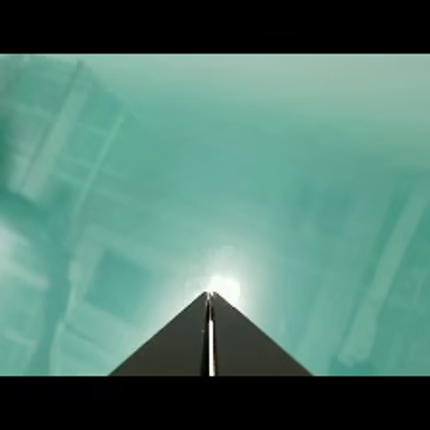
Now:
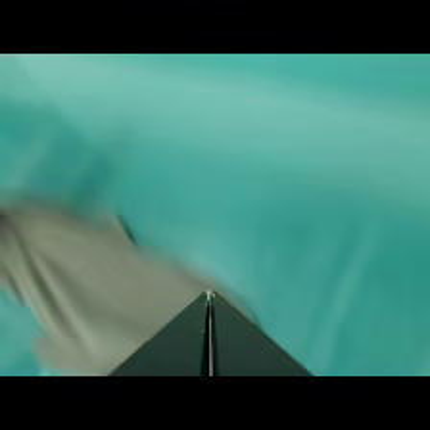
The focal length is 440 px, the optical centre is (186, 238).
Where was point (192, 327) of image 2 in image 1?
on the gripper
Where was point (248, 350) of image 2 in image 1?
on the gripper
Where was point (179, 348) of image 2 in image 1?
on the gripper
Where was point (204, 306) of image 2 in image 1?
on the gripper
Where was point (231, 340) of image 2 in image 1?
on the gripper
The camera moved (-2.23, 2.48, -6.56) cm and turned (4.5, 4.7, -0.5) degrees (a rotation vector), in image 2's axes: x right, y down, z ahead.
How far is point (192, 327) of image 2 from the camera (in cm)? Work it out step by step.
Same point in image 1: it moves with the camera, so can't triangulate
Depth: about 13.3 cm
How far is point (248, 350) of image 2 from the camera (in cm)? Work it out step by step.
Same point in image 1: it moves with the camera, so can't triangulate
Depth: about 11.8 cm
